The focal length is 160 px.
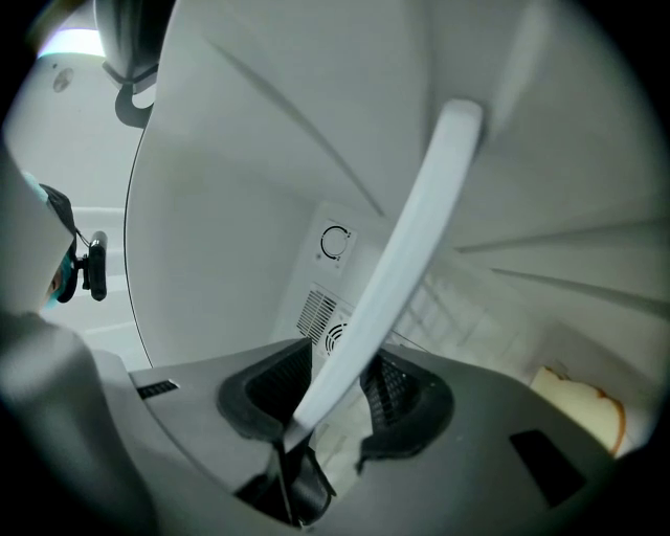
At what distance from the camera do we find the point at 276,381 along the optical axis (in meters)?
0.07

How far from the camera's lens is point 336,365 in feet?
0.23

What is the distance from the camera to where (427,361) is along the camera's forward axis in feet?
0.21

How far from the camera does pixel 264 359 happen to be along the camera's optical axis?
66mm

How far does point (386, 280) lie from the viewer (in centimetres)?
6.3

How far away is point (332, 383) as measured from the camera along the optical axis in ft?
0.23

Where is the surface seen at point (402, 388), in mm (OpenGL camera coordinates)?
(31, -59, -59)

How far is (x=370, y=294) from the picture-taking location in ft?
0.22

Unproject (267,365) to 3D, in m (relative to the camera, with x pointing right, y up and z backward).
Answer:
(-0.032, -0.047, -0.062)

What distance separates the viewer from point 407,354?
0.07 metres
